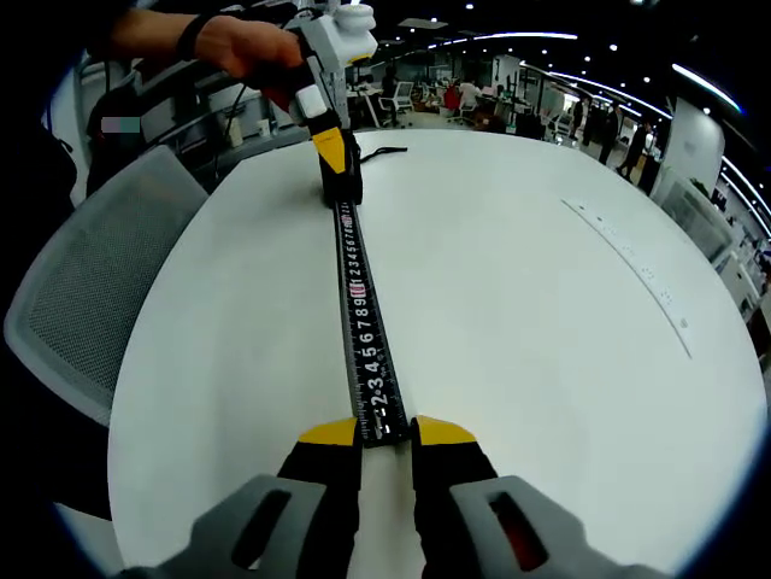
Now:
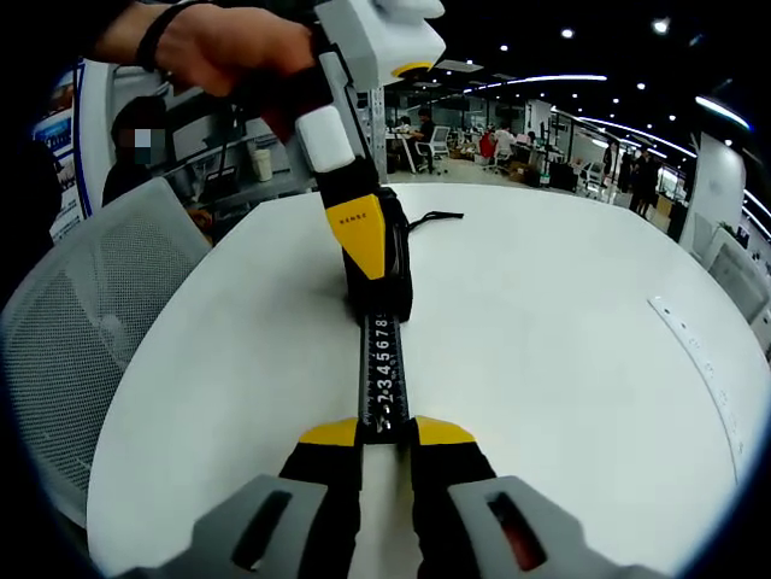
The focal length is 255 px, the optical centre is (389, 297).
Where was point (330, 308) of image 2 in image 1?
[309, 208]
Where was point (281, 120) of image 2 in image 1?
[283, 92]
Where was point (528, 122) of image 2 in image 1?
[495, 75]
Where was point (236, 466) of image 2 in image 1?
[253, 293]
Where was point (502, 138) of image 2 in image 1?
[468, 90]
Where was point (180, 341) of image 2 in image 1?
[200, 250]
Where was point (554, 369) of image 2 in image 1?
[460, 227]
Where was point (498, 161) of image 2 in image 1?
[463, 112]
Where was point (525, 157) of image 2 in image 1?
[491, 108]
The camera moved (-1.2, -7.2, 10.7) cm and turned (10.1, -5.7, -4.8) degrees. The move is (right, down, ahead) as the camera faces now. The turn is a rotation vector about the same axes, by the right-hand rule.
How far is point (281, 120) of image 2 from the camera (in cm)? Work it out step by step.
Same point in image 1: (283, 92)
Lens distortion: too large to triangulate
Estimated depth ≈ 11.1 cm
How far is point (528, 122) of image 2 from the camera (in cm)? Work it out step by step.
Same point in image 1: (495, 75)
Lens distortion: too large to triangulate
Estimated depth ≈ 410.1 cm
